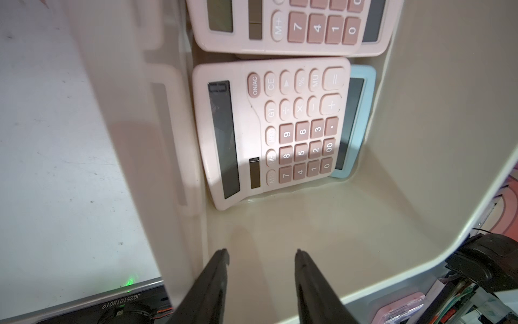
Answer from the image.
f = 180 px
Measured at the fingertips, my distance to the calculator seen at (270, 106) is 4.4 in.
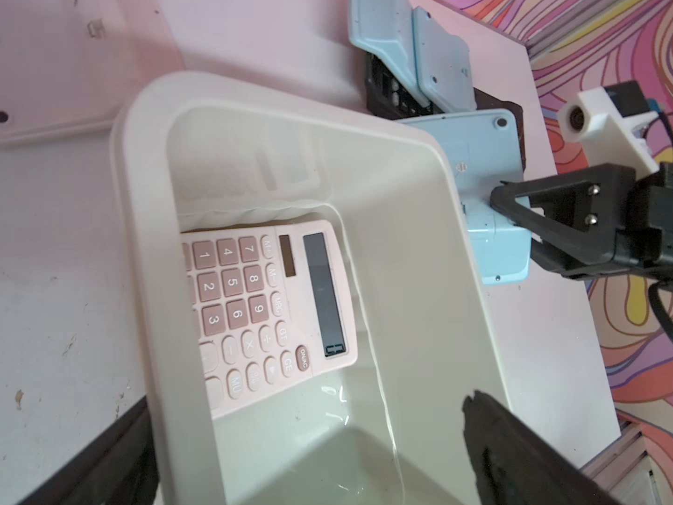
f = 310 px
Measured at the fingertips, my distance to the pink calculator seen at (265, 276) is 5.6 in.
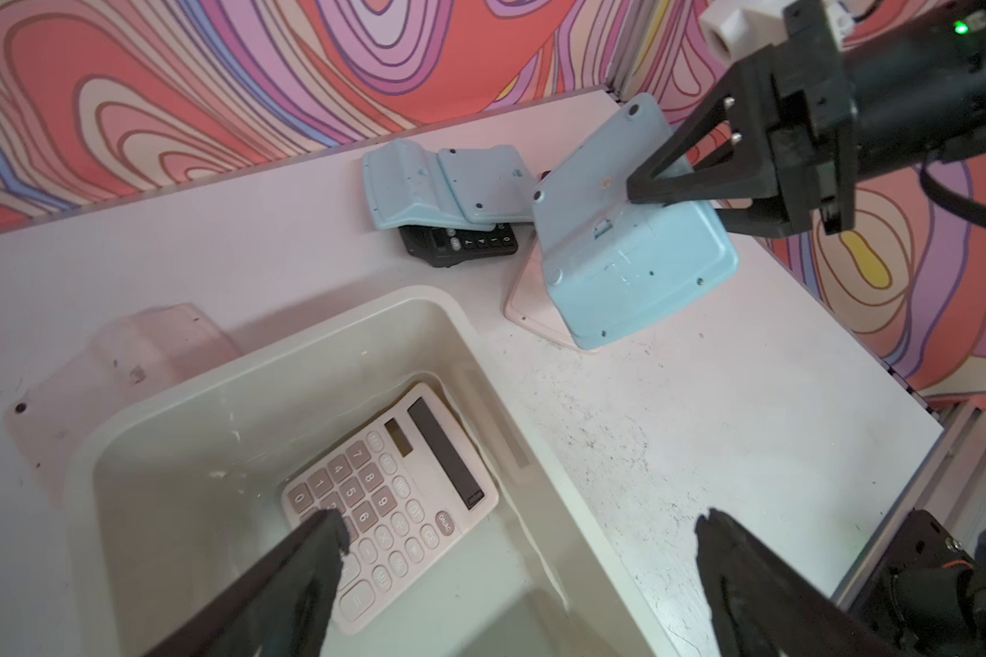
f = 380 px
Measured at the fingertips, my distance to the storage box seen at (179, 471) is 10.2 in.
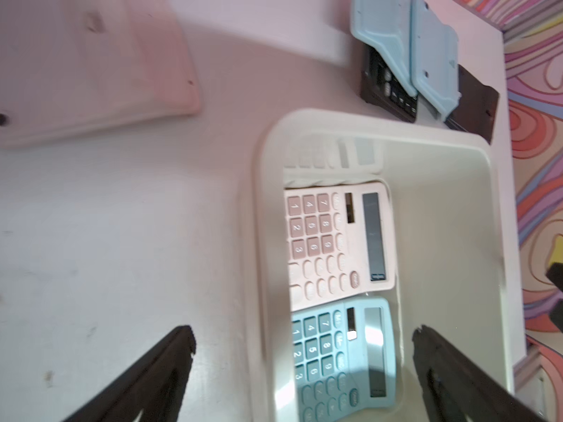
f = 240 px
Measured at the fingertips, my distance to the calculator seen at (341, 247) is 6.6 in.
